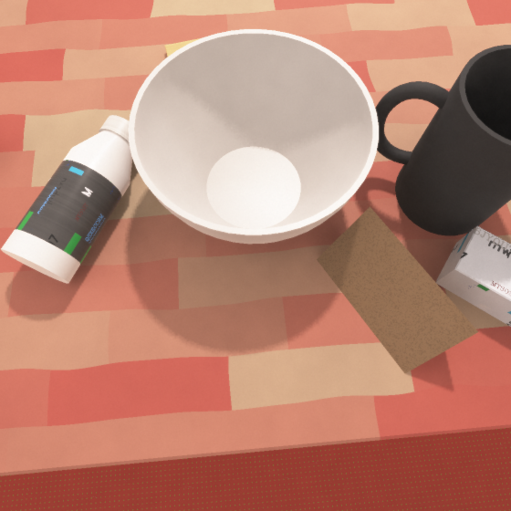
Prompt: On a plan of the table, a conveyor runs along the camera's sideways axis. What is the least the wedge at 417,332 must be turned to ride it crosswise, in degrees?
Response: 35 deg

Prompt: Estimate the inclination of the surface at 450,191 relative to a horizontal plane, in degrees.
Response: 90 deg

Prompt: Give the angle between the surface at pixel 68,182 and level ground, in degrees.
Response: 4 deg

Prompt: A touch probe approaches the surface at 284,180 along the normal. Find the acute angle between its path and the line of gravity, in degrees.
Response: 0 deg

